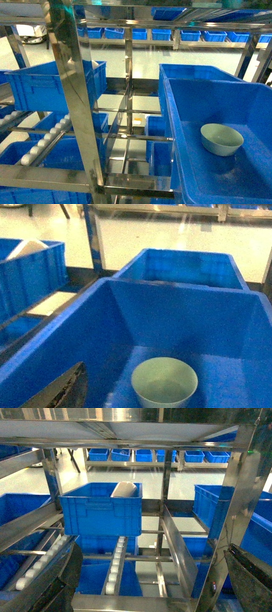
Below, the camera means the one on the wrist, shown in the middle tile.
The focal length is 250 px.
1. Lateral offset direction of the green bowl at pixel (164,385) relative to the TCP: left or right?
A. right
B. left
B
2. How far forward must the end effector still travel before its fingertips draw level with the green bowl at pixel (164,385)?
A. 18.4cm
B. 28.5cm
B
